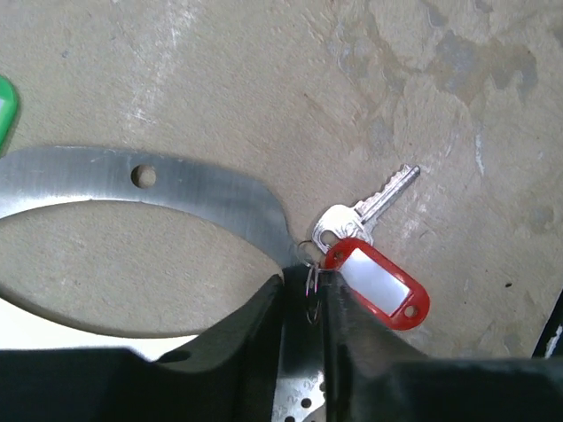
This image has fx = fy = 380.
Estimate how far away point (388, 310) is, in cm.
15.7
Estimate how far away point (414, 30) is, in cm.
15.6
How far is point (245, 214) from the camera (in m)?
0.150
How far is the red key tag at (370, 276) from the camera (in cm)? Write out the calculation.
Actual span ≈ 4.9 cm
Opposite edges: (334, 245), (422, 320)
Span in the image = √((422 − 334)² + (320 − 245)²) = 116 px
Depth = focal length × actual span ÷ span in the image = 380 × 4.9 ÷ 116 = 16.1 cm
